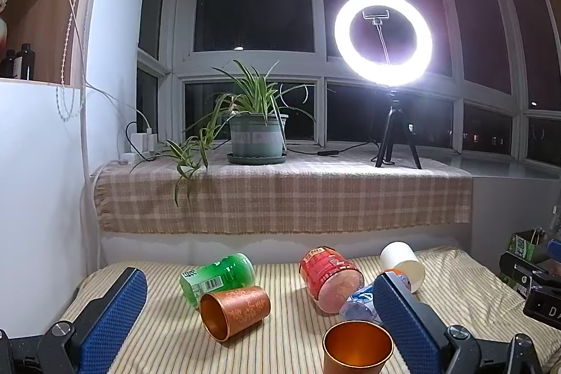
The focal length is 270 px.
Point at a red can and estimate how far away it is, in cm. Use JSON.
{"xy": [331, 277], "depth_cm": 37.6}
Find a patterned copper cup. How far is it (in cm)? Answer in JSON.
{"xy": [227, 313], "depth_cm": 32.3}
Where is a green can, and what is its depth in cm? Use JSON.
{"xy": [232, 271], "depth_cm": 43.9}
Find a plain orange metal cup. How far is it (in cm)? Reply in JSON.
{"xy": [358, 347], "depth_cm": 25.9}
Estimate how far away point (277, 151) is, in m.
0.66
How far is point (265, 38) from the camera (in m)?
1.17
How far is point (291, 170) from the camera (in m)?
0.55
